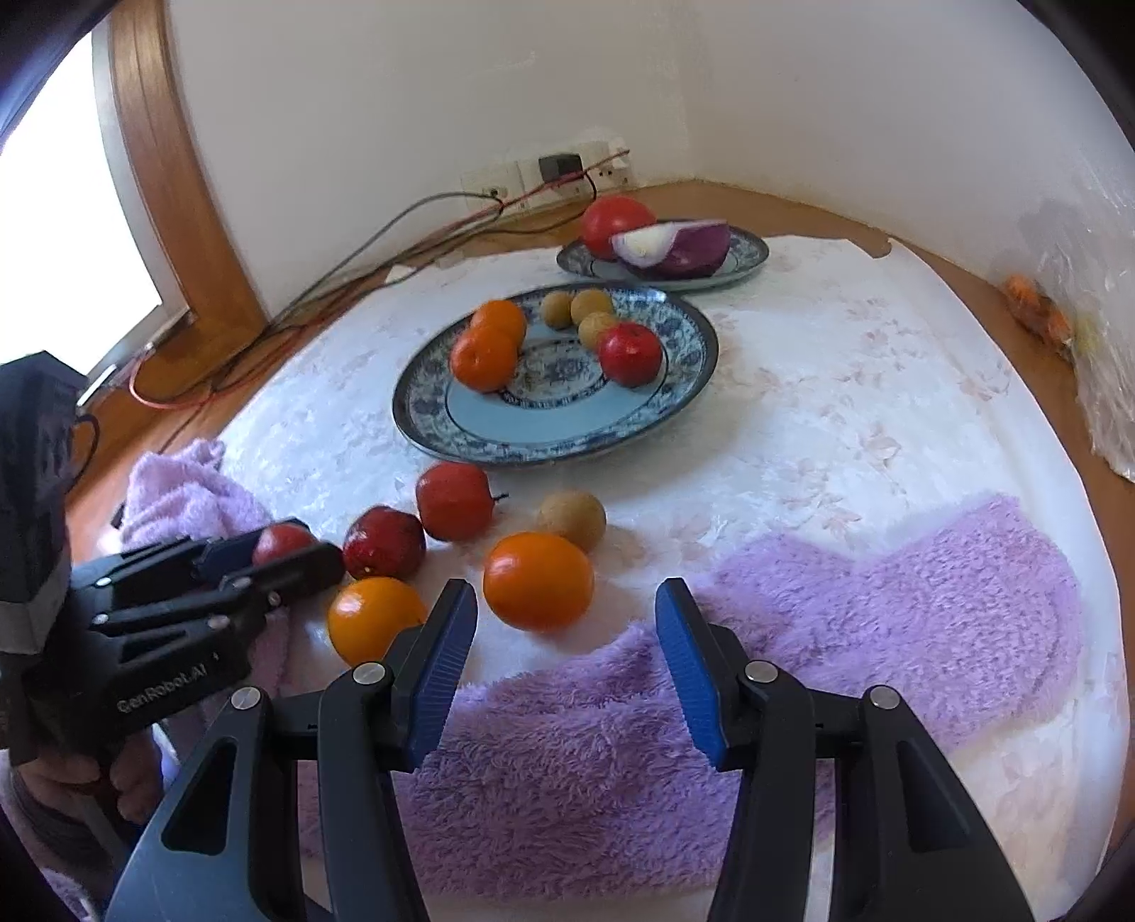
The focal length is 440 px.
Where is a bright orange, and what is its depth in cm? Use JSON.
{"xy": [482, 357], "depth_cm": 21.2}
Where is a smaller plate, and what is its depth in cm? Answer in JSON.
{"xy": [746, 254], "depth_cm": 30.5}
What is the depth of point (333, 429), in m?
0.250
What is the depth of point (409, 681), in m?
0.074
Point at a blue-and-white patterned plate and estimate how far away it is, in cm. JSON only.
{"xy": [557, 411], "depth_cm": 20.9}
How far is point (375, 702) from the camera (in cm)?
6.8
